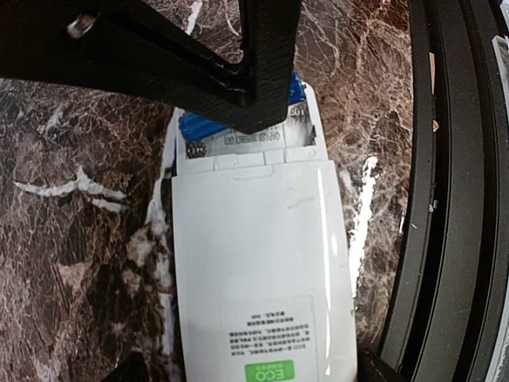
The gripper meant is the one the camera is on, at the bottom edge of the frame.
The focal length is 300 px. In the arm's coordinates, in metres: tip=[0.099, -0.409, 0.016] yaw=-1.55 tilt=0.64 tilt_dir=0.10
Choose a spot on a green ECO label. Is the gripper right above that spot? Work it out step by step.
Green ECO label: pixel (279, 371)
Going straight down, the gripper lands at: (250, 368)
Gap right in the picture ~ 0.009 m
Gap up in the picture ~ 0.003 m
Picture right, in the arm's axes = (cos(yaw), sin(yaw)) = (cos(-1.55), sin(-1.55)) = (0.021, -1.000)
Picture up, in the arm's axes = (-sin(yaw), cos(yaw)) = (1.000, 0.021)
Move = gap right * picture right + gap up * picture up = 0.009 * (0.021, -1.000) + 0.003 * (1.000, 0.021) = (0.003, -0.009) m
Goal = tip + move = (0.099, -0.409) + (0.003, -0.009) = (0.102, -0.418) m
Distance to move = sqrt(0.003**2 + (-0.009)**2) = 0.009 m
Lined up (within 0.02 m)? 0.009 < 0.02, so yes
